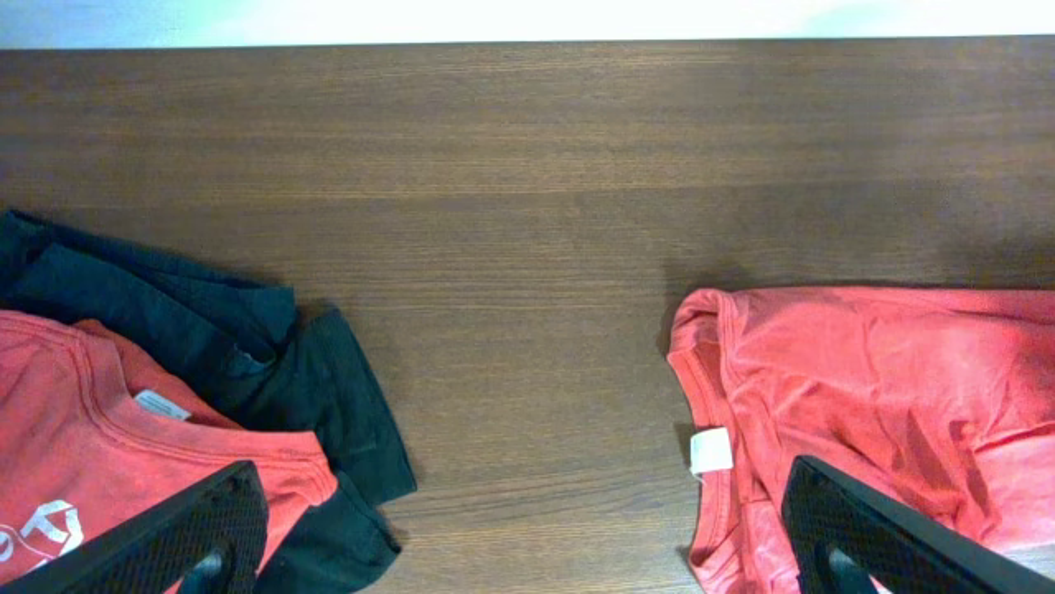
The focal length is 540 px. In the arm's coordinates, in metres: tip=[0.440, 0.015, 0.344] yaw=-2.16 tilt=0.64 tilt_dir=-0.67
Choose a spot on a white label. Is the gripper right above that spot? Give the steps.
White label: pixel (709, 446)
Where the gripper would land: (499, 416)
Gap right in the image ≈ 0.171 m
Gap up in the image ≈ -0.023 m
Image right, in the arm's axes = (cos(yaw), sin(yaw)) = (cos(-2.16), sin(-2.16)) = (-0.556, -0.831)
Image up, in the arm's axes = (-sin(yaw), cos(yaw)) = (0.831, -0.556)
Move = gap right · image right + gap up · image up = 0.171 · (-0.556, -0.831) + (-0.023) · (0.831, -0.556) = (-0.114, -0.129) m
New position = tip + move = (0.440, 0.015) + (-0.114, -0.129) = (0.326, -0.114) m
Distance to move = √((-0.114)² + (-0.129)²) = 0.172 m
Lined up (within 0.02 m)? 0.172 ≥ 0.02, so no
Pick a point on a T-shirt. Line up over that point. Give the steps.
T-shirt: pixel (104, 452)
Where the gripper would land: (499, 416)
Gap right in the image ≈ -0.234 m
Gap up in the image ≈ -0.019 m
Image right, in the arm's axes = (cos(yaw), sin(yaw)) = (cos(-2.16), sin(-2.16)) = (-0.556, -0.831)
Image up, in the arm's axes = (-sin(yaw), cos(yaw)) = (0.831, -0.556)
Move = gap right · image right + gap up · image up = -0.234 · (-0.556, -0.831) + (-0.019) · (0.831, -0.556) = (0.114, 0.205) m
New position = tip + move = (0.440, 0.015) + (0.114, 0.205) = (0.554, 0.220) m
Distance to move = √(0.114² + 0.205²) = 0.235 m
Lined up before moving (within 0.02 m)? 0.235 ≥ 0.02, so no
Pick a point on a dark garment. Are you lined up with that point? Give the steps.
Dark garment: pixel (287, 380)
Where the gripper would land: (499, 416)
Gap right in the image ≈ -0.160 m
Gap up in the image ≈ 0.027 m
Image right, in the arm's axes = (cos(yaw), sin(yaw)) = (cos(-2.16), sin(-2.16)) = (-0.556, -0.831)
Image up, in the arm's axes = (-sin(yaw), cos(yaw)) = (0.831, -0.556)
Move = gap right · image right + gap up · image up = -0.160 · (-0.556, -0.831) + 0.027 · (0.831, -0.556) = (0.111, 0.118) m
New position = tip + move = (0.440, 0.015) + (0.111, 0.118) = (0.551, 0.133) m
Distance to move = √(0.111² + 0.118²) = 0.162 m
Lined up (within 0.02 m)? 0.162 ≥ 0.02, so no
